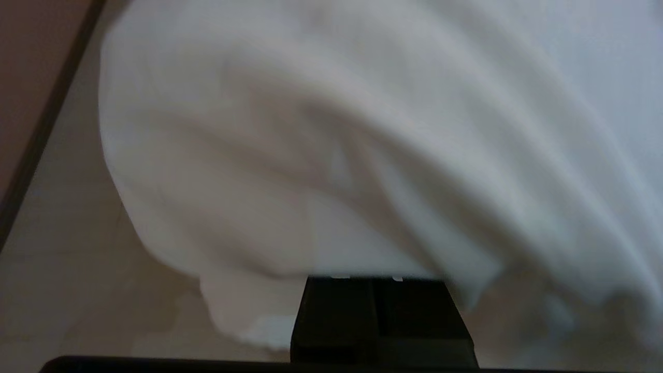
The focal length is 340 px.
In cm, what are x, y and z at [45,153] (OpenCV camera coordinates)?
(-82.6, -11.6, 92.9)

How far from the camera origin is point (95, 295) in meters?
0.745

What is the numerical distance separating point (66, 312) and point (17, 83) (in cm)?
64.9

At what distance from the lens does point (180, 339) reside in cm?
70.8

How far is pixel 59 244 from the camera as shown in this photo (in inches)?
31.53

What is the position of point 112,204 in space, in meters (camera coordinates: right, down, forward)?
(-0.584, 0.027, 0.857)

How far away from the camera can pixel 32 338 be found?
27.54 inches

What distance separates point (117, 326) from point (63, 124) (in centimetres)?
66.0

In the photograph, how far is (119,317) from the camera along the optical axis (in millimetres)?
724

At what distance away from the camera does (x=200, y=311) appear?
0.737 m

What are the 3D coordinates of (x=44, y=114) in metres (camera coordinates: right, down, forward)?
(-0.867, -0.238, 0.970)

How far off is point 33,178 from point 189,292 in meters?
0.567

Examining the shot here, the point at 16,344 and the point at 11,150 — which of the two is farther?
the point at 11,150

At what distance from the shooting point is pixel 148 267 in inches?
30.71

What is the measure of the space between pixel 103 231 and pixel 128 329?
0.261m

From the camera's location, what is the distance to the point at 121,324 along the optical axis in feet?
2.353

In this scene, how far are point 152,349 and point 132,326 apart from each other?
0.235 feet

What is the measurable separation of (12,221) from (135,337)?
1.516ft

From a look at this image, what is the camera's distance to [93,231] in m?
0.820
